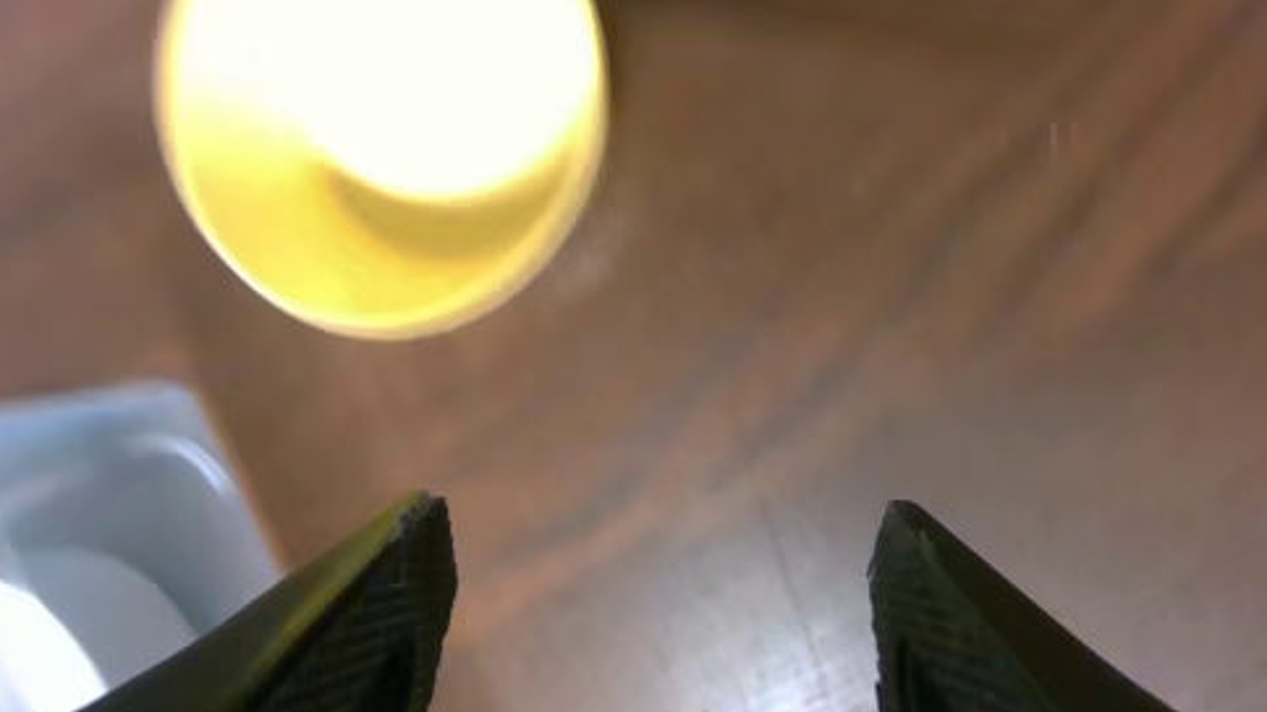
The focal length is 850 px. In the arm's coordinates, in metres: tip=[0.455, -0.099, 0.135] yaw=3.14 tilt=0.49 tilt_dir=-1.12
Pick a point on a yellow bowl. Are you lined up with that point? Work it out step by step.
Yellow bowl: at (383, 61)
Going straight down, the gripper lands at: (773, 386)
Offset right in the image ≈ -0.117 m
Offset up in the image ≈ 0.095 m
Image right, in the arm's axes = (cos(yaw), sin(yaw)) = (cos(3.14), sin(3.14)) = (-1.000, 0.002)
Image up, in the arm's axes = (-sin(yaw), cos(yaw)) = (-0.002, -1.000)
Move = offset right * image right + offset up * image up = -0.117 * (-1.000, 0.002) + 0.095 * (-0.002, -1.000) = (0.117, -0.095) m
New position = tip + move = (0.455, -0.099) + (0.117, -0.095) = (0.572, -0.194) m
Length of the move = sqrt(0.117^2 + (-0.095)^2) = 0.151 m
Lined up (within 0.02 m)? 0.151 >= 0.02, so no
